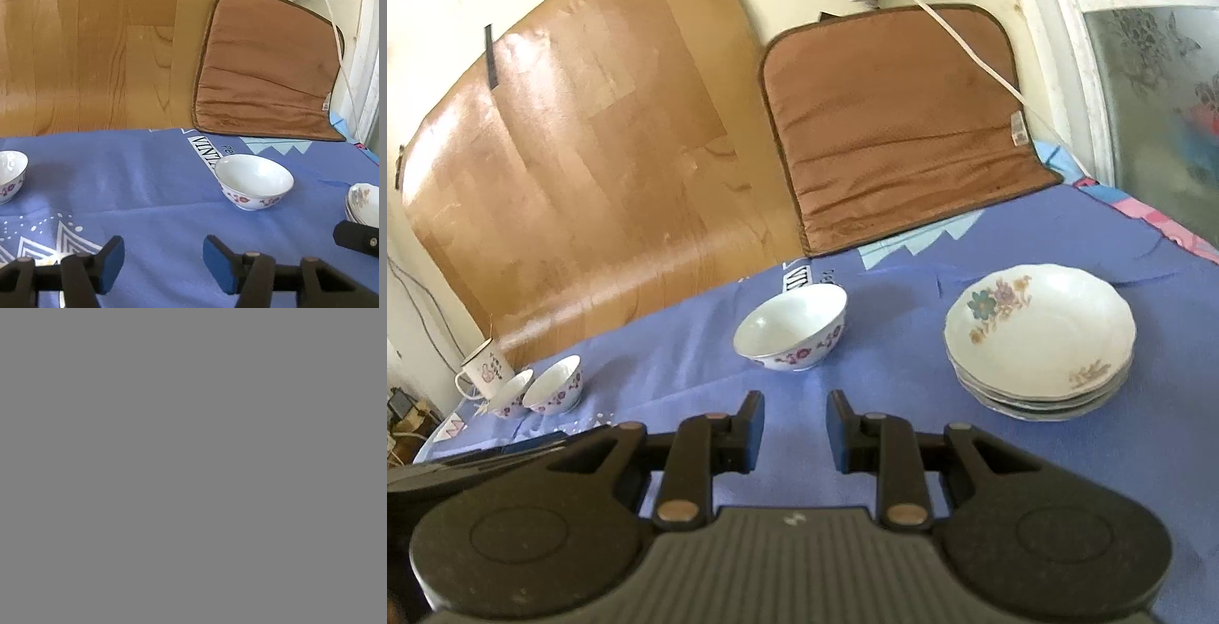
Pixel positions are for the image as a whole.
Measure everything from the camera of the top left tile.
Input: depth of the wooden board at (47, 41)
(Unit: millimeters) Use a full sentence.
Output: The z-distance from the camera to the wooden board at (47, 41) is 409 millimeters.
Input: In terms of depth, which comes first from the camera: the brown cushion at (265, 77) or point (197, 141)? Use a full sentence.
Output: Measured from the camera, the closer of the brown cushion at (265, 77) and point (197, 141) is point (197, 141).
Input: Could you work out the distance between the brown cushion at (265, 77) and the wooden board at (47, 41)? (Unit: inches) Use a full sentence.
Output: As the crow flies, the brown cushion at (265, 77) to the wooden board at (47, 41) is 17.5 inches.
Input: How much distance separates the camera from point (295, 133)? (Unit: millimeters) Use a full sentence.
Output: Along the camera's viewing axis, point (295, 133) is 518 millimeters out.
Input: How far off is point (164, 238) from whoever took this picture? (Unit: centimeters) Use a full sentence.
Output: Seen from the camera, point (164, 238) lies at a depth of 24.4 centimeters.
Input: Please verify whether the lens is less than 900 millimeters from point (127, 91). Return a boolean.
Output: true
